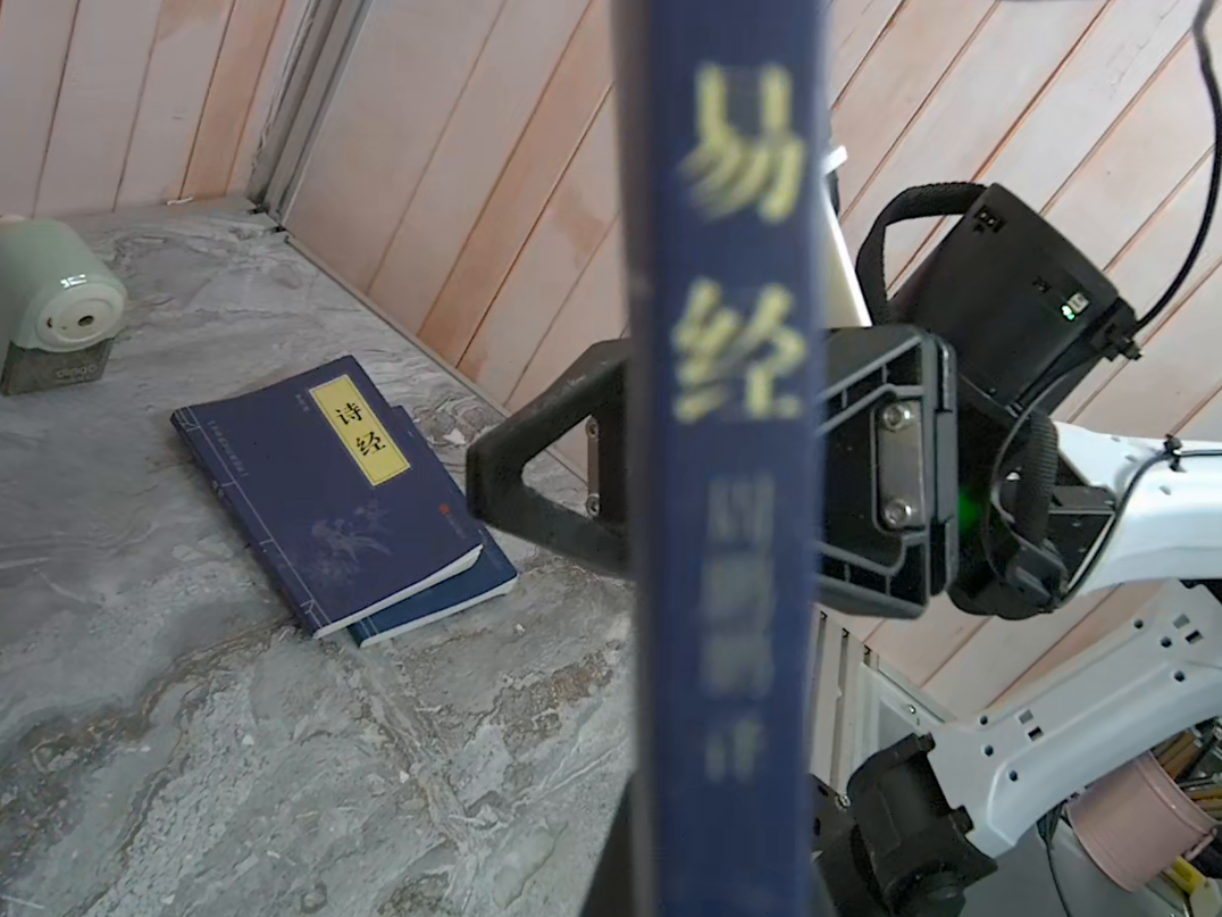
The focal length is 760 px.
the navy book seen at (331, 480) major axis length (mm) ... 182
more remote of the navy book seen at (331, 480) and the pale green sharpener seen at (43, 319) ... navy book
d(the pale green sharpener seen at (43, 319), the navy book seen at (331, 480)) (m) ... 0.182
